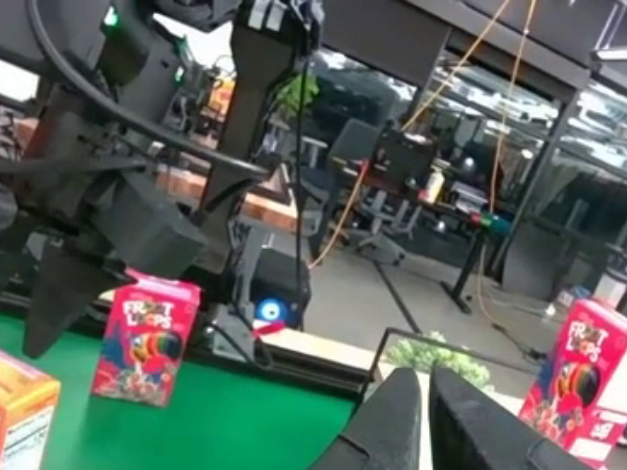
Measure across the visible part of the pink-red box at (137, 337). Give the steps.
True span ≈ 7.2 cm
Edges: (107, 331), (185, 348)
Apparent span = √((185 − 107)² + (348 − 331)²) = 80 px
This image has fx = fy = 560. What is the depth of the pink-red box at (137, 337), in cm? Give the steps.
Depth = focal length × true span / apparent span = 560 × 7.2 / 80 = 50.4 cm
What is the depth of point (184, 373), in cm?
63.9
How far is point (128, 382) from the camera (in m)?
0.540
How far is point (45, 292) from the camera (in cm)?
35.2
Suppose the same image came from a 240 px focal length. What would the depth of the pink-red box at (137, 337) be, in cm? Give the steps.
Depth = focal length × true span / apparent span = 240 × 7.2 / 80 = 21.6 cm
